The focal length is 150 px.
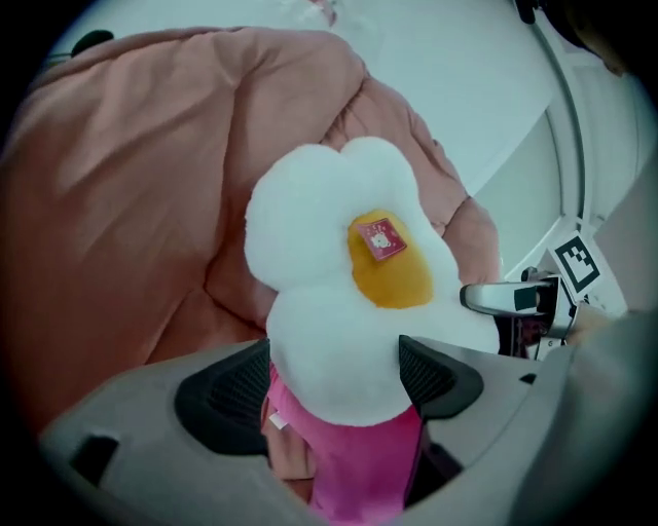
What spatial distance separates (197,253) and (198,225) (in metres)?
0.03

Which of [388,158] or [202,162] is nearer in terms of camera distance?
[202,162]

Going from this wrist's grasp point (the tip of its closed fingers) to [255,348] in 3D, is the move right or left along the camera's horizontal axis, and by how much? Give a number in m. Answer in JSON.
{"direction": "left", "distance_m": 0.047}

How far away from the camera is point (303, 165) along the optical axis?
0.13 metres

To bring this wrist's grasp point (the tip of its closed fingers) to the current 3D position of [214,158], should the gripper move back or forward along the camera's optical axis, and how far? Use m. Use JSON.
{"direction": "back", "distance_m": 0.021}

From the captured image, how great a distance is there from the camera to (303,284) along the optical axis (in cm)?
13.0

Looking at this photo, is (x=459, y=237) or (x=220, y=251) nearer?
(x=220, y=251)

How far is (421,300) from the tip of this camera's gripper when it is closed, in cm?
8.2

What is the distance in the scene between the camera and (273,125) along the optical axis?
11.9cm

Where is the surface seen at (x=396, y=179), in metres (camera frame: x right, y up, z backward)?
(0.080, 0.108, -0.176)

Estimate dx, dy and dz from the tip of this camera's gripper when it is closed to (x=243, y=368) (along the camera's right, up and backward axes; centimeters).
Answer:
(-4.7, 0.8, 5.6)

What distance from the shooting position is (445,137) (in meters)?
0.52

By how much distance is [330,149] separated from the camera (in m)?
0.14

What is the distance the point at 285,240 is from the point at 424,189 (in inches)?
11.08

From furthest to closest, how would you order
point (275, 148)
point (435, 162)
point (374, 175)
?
point (435, 162), point (374, 175), point (275, 148)

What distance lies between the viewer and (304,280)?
0.13m

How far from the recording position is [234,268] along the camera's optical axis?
142mm

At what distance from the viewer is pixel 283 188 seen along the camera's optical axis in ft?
0.40

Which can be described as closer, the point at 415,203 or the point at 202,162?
the point at 202,162

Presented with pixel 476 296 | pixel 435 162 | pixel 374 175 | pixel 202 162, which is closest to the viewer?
pixel 202 162

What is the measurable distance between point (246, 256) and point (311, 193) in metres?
0.08

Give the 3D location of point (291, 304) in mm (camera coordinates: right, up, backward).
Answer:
(-35, -34, -123)

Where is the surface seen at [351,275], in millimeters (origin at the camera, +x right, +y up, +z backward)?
(16, -11, -143)

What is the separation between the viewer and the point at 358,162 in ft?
0.51

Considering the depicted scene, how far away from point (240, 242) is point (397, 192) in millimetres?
192

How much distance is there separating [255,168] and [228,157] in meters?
0.03

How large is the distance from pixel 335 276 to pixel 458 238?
0.36 m
